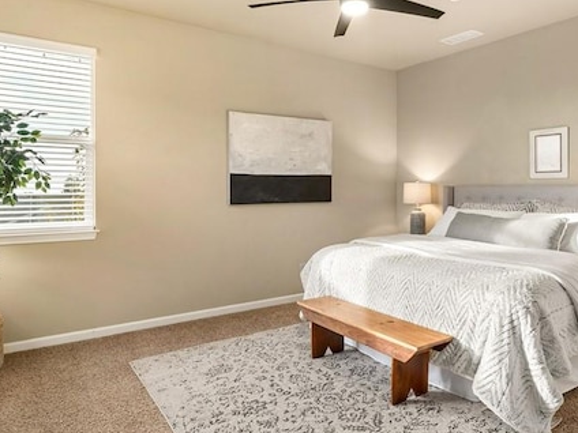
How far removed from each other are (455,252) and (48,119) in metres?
3.29

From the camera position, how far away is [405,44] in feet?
14.7

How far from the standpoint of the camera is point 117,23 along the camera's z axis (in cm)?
386

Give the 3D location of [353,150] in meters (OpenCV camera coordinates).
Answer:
(0.80, -0.81, 5.24)

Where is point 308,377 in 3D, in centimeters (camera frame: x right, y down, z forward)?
(14, 103, 283)

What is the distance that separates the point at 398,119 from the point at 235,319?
3.23 meters

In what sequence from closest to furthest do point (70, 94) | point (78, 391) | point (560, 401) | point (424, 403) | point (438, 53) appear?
point (560, 401) < point (424, 403) < point (78, 391) < point (70, 94) < point (438, 53)

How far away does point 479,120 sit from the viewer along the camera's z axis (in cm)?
452

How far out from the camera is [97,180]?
3835 mm

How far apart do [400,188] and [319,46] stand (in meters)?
2.07

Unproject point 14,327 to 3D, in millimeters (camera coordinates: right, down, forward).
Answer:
(-2043, 830, 3620)

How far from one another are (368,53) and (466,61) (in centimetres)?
110

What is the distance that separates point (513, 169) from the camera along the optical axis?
4.20 metres

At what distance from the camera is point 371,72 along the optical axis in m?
5.34

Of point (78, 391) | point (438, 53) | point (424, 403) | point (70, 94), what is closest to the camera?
point (424, 403)

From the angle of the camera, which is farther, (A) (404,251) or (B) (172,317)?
(B) (172,317)

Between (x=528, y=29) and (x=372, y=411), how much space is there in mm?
3740

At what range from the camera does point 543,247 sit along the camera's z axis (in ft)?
10.1

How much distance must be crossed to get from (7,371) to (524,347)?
10.7ft

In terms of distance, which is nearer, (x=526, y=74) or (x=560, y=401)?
(x=560, y=401)

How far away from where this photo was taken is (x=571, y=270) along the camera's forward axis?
239 cm

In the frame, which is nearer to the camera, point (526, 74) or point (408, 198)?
point (526, 74)

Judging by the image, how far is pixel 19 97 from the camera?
3.56 meters
